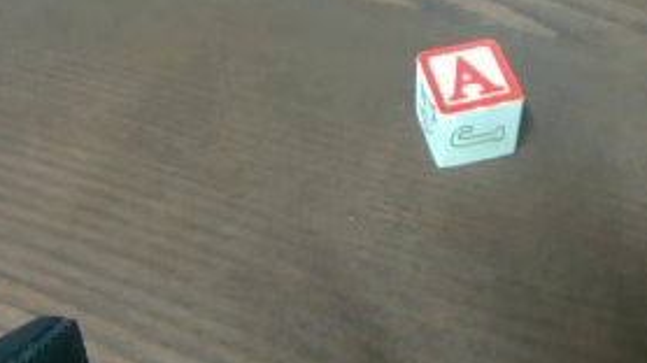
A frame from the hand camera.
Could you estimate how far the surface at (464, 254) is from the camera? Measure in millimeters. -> Estimated at 246 mm.
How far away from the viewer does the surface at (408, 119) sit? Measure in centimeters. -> Looks like 28 cm.
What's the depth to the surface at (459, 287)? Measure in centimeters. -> Depth: 24 cm.
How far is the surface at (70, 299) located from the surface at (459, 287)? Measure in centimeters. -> About 12 cm, straight-line.
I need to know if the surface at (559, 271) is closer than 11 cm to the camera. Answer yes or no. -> No
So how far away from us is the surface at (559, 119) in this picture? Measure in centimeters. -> Around 27 cm.
